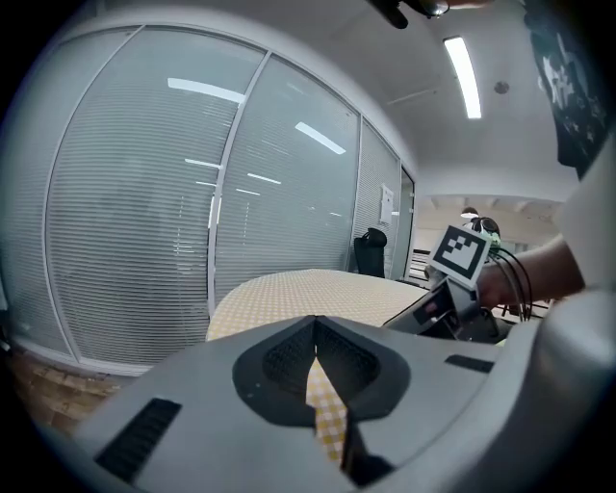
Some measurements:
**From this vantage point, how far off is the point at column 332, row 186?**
107.5 centimetres

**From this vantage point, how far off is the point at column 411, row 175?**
218.1 centimetres

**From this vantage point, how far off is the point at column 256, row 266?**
80.6 centimetres

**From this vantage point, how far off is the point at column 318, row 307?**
43.9 centimetres

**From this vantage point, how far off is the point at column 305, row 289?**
58.3 centimetres

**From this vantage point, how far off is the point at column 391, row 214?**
173.7 centimetres

